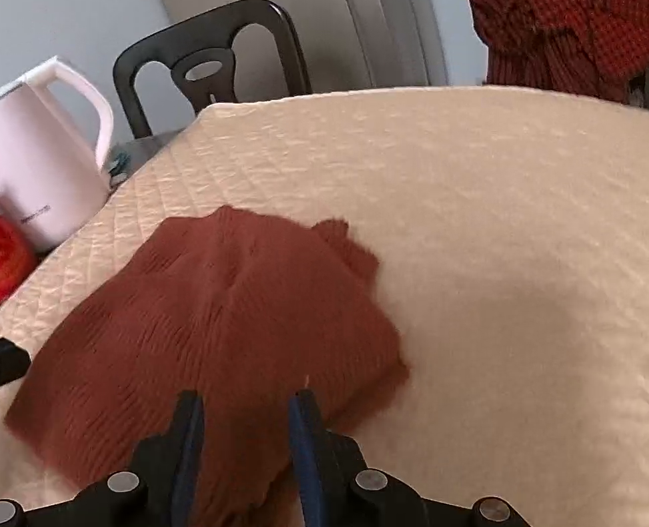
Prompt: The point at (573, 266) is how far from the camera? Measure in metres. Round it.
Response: 0.20 metres

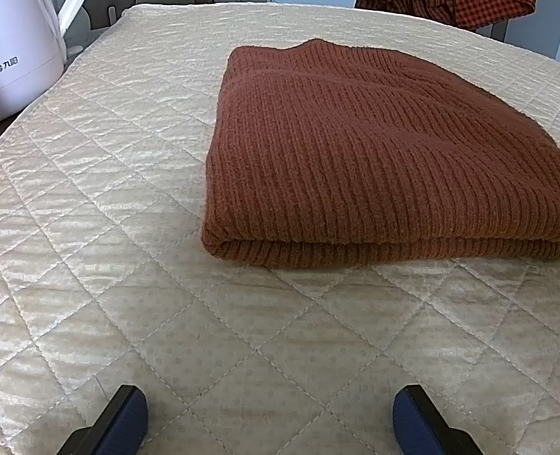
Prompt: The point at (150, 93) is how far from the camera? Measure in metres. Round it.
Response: 0.27 metres

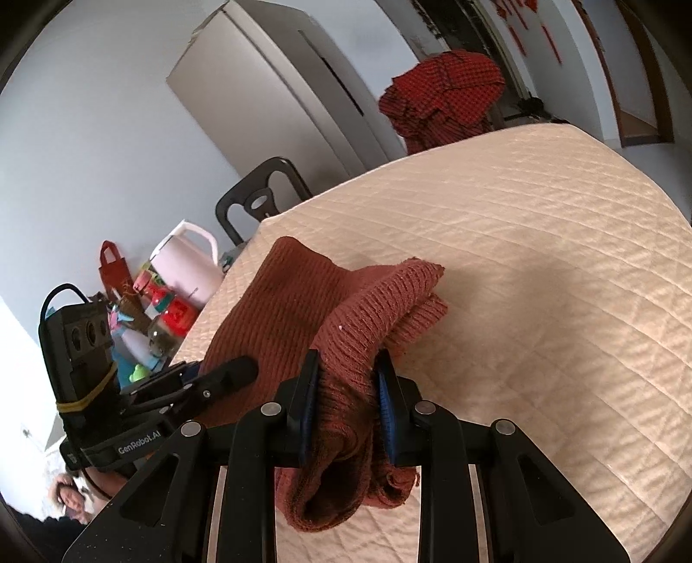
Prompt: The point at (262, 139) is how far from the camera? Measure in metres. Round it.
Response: 0.94 metres

